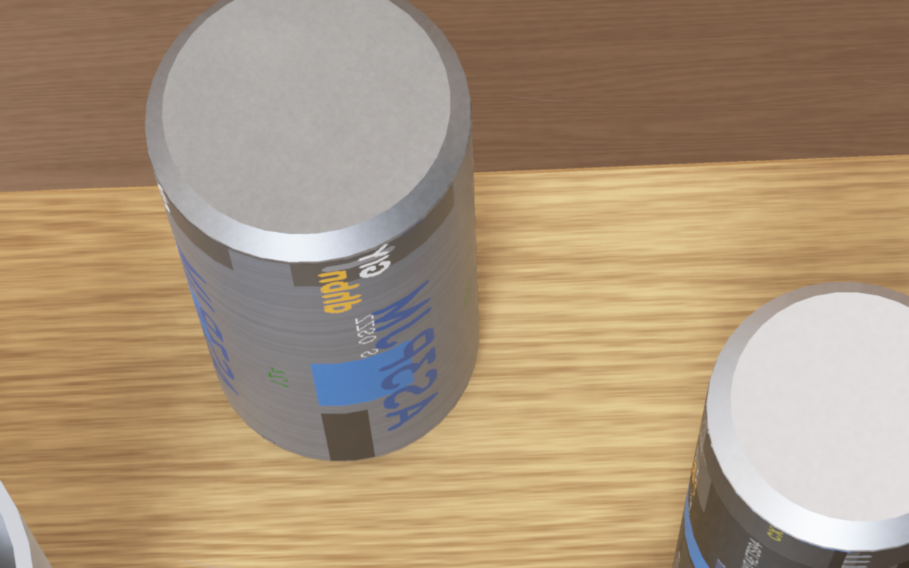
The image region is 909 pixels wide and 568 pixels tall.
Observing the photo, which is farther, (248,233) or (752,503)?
(248,233)

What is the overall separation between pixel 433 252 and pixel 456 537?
10.2 centimetres

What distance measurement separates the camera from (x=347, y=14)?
18.79 inches

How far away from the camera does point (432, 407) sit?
55.3 centimetres

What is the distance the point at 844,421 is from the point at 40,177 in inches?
37.67

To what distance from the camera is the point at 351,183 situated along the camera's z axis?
1.513 feet

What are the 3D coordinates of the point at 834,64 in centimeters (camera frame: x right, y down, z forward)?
(21.9, -12.6, 134.6)

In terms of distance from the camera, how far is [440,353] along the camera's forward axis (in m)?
0.530

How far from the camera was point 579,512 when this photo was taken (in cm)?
56.0

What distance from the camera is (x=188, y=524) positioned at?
0.561m

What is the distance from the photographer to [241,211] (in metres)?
0.459

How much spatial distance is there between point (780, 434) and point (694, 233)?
0.170 meters

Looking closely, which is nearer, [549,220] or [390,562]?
[390,562]

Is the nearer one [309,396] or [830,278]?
[309,396]

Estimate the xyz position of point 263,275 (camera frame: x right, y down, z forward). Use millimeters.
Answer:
(-38, -2, 467)

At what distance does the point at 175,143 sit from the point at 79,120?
894mm

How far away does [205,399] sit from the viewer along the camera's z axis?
1.885 feet

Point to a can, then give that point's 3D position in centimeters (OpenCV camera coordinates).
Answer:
(324, 216), at (-2.6, -1.3, 45.8)
